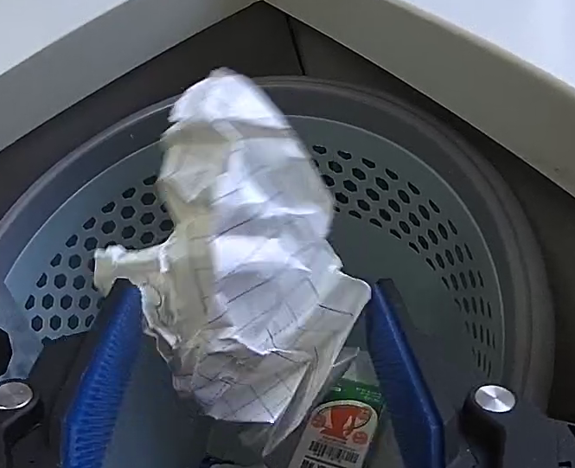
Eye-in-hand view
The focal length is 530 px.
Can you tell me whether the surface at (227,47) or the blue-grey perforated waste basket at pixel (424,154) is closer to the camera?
The blue-grey perforated waste basket at pixel (424,154).

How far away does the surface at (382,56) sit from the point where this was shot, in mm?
202 mm.

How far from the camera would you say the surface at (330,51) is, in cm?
29.9 cm.

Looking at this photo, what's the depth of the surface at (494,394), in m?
0.081 m.

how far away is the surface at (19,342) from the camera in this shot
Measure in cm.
26.0 cm.

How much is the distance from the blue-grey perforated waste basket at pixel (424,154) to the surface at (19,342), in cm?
22.7 cm.

